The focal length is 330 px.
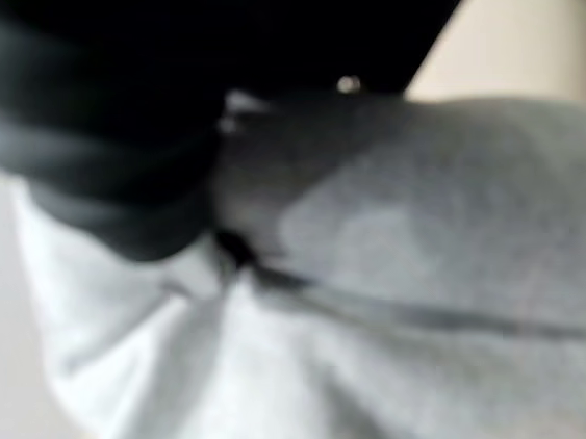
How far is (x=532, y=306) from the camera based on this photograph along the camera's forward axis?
0.081 metres

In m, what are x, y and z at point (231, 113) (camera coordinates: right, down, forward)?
(-0.015, -0.026, 0.083)

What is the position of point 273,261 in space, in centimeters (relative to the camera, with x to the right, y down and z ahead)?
(-0.6, 1.2, 9.3)

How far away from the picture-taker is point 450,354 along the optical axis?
0.277 ft

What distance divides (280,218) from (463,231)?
0.043 m

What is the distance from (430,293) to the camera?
0.269 ft

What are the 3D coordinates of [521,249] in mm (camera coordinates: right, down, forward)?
(54, 7, 78)

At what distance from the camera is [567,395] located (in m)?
0.081

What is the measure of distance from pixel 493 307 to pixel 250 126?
0.247 ft

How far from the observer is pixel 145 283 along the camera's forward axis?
9.8cm

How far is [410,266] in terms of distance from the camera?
80 mm

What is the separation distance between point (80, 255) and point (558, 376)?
133 mm

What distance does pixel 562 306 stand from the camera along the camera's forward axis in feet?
0.261

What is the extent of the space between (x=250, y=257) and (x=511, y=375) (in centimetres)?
7.4

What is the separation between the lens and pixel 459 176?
3.04 inches

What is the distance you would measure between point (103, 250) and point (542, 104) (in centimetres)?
12.0

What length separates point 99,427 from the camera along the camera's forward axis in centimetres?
10.7

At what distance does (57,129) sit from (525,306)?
0.346 ft
